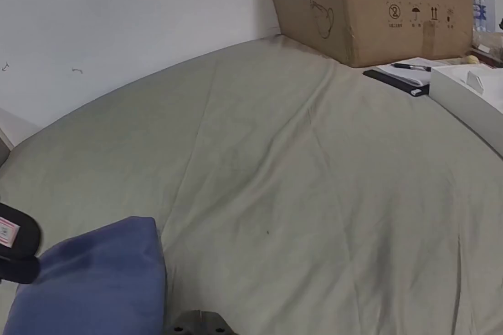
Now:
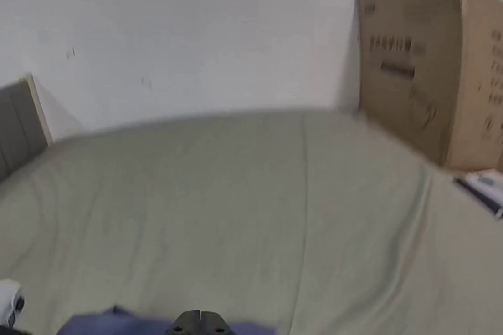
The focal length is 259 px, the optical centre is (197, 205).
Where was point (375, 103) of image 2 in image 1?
[289, 24]
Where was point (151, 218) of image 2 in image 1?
[80, 180]
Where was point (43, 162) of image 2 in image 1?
[7, 167]
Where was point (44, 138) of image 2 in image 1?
[6, 147]
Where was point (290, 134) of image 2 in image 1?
[203, 76]
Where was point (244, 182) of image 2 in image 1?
[152, 128]
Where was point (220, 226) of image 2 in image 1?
[127, 168]
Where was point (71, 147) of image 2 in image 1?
[28, 146]
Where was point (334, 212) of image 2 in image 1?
[221, 129]
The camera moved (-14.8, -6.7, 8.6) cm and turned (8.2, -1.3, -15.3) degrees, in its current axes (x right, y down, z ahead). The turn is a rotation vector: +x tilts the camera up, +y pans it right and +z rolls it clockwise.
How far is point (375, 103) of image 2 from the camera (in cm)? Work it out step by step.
Match in image 1: (289, 24)
Lens distortion: too large to triangulate
Estimated depth ≈ 78.7 cm
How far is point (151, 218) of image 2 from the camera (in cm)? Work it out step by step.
Match in image 1: (80, 180)
Lens distortion: too large to triangulate
Estimated depth ≈ 46.0 cm
